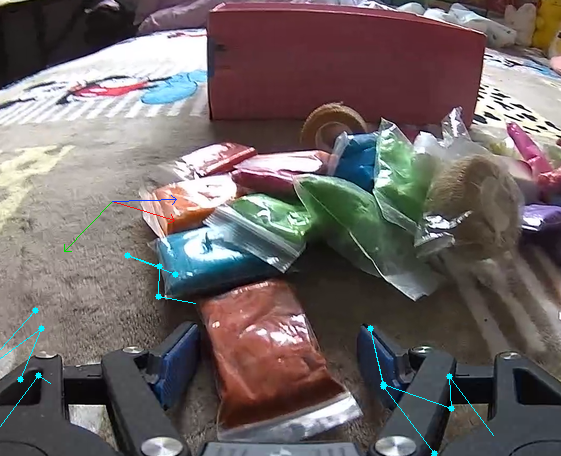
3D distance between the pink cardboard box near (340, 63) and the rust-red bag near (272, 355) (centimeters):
29.9
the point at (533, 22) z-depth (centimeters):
142.8
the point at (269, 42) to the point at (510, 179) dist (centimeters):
24.1
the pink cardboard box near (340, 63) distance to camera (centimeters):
34.6
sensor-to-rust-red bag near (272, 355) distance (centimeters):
12.6
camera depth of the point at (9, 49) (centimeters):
158.9
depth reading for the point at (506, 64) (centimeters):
95.3
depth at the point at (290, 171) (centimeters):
21.3
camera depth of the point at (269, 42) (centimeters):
33.2
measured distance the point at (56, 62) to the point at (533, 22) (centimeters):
233.4
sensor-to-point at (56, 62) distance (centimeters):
164.3
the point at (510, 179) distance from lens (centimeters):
19.1
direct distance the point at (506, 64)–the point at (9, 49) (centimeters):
222.9
